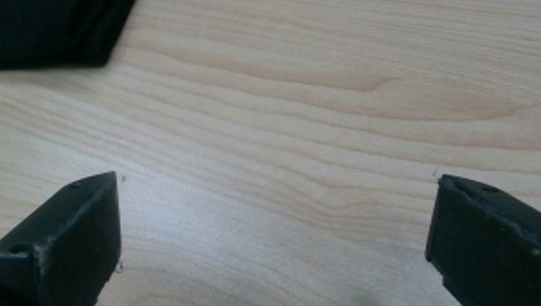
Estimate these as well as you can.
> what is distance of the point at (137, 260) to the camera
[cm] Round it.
approximately 12 centimetres
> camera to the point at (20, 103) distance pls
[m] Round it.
approximately 0.17 metres
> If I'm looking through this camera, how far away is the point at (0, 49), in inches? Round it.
approximately 7 inches
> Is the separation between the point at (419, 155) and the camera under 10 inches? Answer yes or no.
yes
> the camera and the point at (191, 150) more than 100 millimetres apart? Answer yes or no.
yes
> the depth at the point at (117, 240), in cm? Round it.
approximately 9 centimetres
